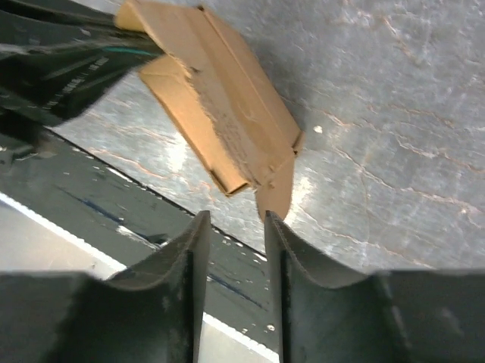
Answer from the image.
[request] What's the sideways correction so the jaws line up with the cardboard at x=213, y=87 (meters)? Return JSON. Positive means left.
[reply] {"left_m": 0.012}
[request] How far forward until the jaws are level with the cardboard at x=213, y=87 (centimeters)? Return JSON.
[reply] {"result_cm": 5.6}
